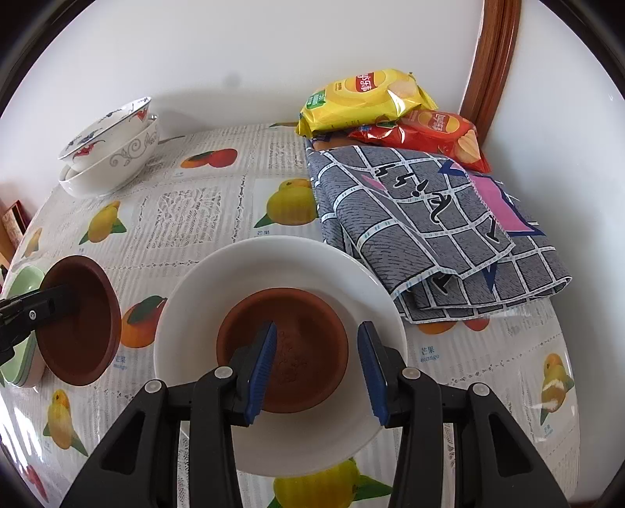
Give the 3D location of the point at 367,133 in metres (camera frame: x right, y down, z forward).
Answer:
(0.070, -0.188, 0.297)

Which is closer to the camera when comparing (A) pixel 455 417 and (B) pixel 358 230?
(A) pixel 455 417

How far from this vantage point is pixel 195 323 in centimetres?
11.7

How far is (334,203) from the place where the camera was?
0.577 ft

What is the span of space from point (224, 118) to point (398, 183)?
0.341 meters

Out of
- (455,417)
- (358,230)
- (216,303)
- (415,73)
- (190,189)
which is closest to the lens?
(455,417)

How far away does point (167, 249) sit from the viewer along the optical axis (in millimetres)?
199

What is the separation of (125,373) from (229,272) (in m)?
0.130

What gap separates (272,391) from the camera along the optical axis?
115mm

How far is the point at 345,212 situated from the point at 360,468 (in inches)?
6.87

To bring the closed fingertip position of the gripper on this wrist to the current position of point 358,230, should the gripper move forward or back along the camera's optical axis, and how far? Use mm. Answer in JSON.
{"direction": "forward", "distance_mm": 22}

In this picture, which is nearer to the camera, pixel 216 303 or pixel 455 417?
pixel 455 417

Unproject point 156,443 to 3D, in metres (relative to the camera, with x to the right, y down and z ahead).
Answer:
(-0.044, 0.049, 0.041)

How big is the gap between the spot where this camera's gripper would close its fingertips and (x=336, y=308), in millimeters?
17

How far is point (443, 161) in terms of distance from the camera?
0.220 meters

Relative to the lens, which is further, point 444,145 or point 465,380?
point 444,145

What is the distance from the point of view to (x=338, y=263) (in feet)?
0.430

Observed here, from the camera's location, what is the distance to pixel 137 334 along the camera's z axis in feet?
0.493

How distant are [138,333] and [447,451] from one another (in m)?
0.252

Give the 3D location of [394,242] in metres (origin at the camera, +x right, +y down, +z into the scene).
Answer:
(0.045, -0.014, 0.136)

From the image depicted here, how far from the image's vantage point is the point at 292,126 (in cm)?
35.7

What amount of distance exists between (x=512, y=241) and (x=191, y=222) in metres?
0.331

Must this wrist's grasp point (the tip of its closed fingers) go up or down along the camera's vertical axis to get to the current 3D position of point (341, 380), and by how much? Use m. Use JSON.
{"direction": "down", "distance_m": 0.026}

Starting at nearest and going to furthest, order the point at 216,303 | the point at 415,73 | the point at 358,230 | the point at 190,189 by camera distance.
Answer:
1. the point at 216,303
2. the point at 358,230
3. the point at 190,189
4. the point at 415,73

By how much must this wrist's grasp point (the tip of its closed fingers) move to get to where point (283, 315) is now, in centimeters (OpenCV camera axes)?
(-2.0, -0.9, 0.5)

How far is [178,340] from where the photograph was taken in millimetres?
105

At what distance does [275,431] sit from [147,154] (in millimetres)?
363
